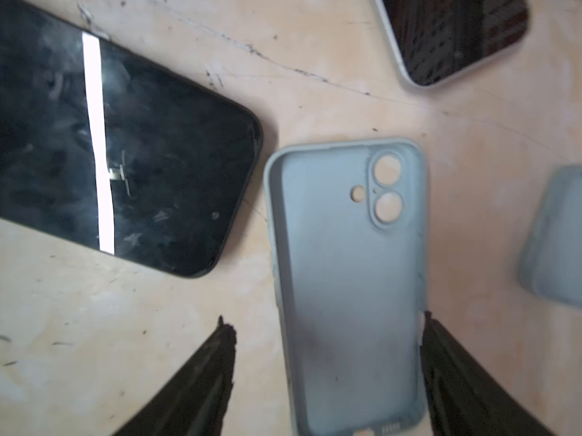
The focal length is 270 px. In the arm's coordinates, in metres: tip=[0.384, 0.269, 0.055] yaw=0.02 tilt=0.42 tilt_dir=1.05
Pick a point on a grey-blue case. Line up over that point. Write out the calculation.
Grey-blue case: pixel (347, 261)
Where the gripper would land: (306, 292)
Offset right in the picture ≈ 0.021 m
Offset up in the picture ≈ 0.014 m
Picture right, in the arm's axes = (cos(yaw), sin(yaw)) = (cos(0.02), sin(0.02)) = (1.000, 0.020)
Picture up, in the arm's axes = (-sin(yaw), cos(yaw)) = (-0.020, 1.000)
Move = offset right · picture right + offset up · picture up = 0.021 · (1.000, 0.020) + 0.014 · (-0.020, 1.000) = (0.021, 0.014) m
Target = tip + move = (0.384, 0.269) + (0.021, 0.014) = (0.405, 0.283) m
Distance to move = √(0.021² + 0.014²) = 0.025 m
Lined up before the move (within 0.02 m)? 0.025 ≥ 0.02, so no
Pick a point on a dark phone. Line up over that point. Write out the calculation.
Dark phone: pixel (91, 147)
Where the gripper would land: (306, 292)
Offset right in the picture ≈ -0.082 m
Offset up in the picture ≈ 0.066 m
Picture right, in the arm's axes = (cos(yaw), sin(yaw)) = (cos(0.02), sin(0.02)) = (1.000, 0.020)
Picture up, in the arm's axes = (-sin(yaw), cos(yaw)) = (-0.020, 1.000)
Move = offset right · picture right + offset up · picture up = -0.082 · (1.000, 0.020) + 0.066 · (-0.020, 1.000) = (-0.083, 0.064) m
Target = tip + move = (0.384, 0.269) + (-0.083, 0.064) = (0.301, 0.333) m
Distance to move = √((-0.083)² + 0.064²) = 0.105 m
Lined up before the move (within 0.02 m)? 0.105 ≥ 0.02, so no
